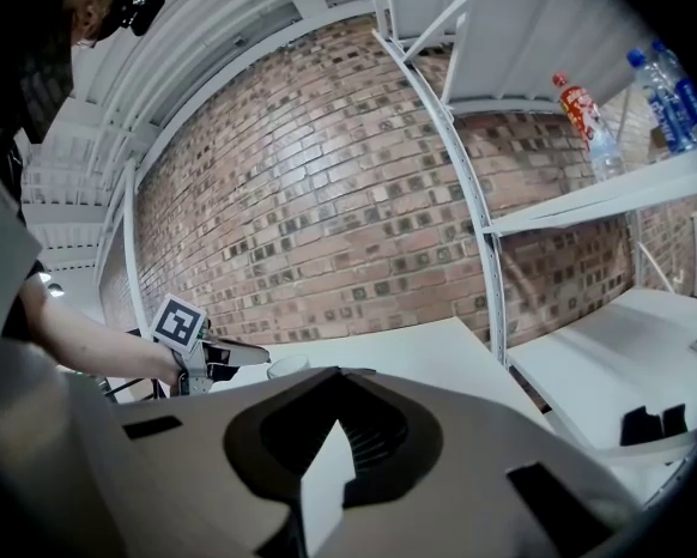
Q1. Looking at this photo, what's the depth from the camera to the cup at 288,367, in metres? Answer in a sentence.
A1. From the lens, the cup at 288,367 is about 0.345m away.

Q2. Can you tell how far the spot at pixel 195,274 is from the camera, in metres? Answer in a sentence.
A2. The distance from the camera to the spot at pixel 195,274 is 0.828m.

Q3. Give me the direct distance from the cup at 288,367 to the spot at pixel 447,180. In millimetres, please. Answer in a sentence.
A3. The cup at 288,367 and the spot at pixel 447,180 sit about 688mm from each other.

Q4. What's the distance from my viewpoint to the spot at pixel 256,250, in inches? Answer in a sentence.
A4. Along the camera's viewing axis, the spot at pixel 256,250 is 27.5in out.

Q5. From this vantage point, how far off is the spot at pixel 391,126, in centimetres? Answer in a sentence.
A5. In this image, the depth of the spot at pixel 391,126 is roughly 51.5cm.

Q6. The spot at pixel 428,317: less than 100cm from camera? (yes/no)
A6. yes

